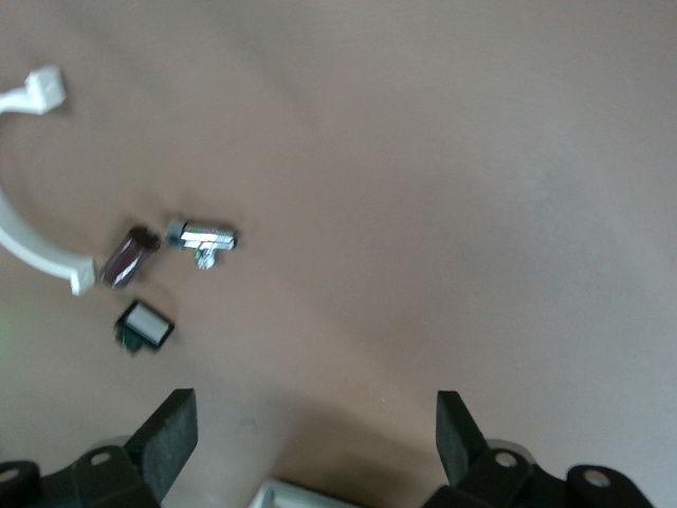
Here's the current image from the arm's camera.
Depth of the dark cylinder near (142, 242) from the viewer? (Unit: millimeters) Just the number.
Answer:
361
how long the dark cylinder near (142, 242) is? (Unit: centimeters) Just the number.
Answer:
6.7
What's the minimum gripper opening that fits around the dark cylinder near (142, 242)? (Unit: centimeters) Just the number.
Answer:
2.4
